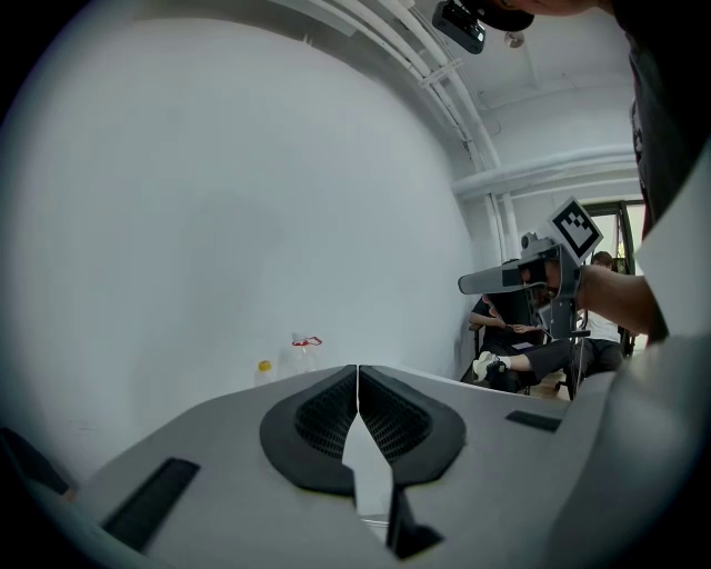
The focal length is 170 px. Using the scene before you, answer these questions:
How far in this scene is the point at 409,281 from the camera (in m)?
0.831

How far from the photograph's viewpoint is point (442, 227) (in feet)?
3.818

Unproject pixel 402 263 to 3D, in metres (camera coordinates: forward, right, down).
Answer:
(0.799, 0.220, -0.091)

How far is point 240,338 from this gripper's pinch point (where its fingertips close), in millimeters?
396

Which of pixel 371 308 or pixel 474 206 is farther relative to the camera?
pixel 474 206

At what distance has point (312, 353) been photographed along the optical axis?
0.487 metres

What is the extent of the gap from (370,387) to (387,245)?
2.262ft

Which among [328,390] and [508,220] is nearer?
[328,390]

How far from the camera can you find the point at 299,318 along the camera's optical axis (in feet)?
1.520

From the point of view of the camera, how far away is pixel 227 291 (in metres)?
0.341

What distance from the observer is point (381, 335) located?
27.07 inches

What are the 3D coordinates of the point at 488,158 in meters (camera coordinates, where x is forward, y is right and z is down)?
(1.411, 1.549, -1.477)

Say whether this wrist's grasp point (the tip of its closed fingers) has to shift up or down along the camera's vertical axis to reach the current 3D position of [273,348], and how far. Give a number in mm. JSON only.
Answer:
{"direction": "down", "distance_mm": 125}

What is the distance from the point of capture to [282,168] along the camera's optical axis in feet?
1.413

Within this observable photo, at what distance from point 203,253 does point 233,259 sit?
7.3cm

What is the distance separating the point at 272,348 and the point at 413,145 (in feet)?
4.962

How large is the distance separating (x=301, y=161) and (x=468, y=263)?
5.630ft

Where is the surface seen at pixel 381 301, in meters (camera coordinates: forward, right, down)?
(0.693, 0.101, 0.080)

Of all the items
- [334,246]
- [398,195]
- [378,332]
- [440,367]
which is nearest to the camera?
[334,246]

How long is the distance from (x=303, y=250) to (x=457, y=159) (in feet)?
7.806

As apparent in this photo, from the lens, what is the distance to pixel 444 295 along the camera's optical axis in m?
1.123

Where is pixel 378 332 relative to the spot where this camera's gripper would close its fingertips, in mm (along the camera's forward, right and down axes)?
(564, 78, 155)

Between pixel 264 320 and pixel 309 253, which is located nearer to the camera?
pixel 264 320

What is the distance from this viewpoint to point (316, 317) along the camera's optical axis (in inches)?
19.63

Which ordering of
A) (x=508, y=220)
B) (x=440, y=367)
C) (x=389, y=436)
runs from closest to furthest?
(x=389, y=436), (x=440, y=367), (x=508, y=220)

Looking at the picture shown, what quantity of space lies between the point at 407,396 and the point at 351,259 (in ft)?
1.788

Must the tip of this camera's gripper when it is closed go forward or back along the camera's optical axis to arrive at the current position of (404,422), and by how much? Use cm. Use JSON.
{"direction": "back", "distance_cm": 4.3}
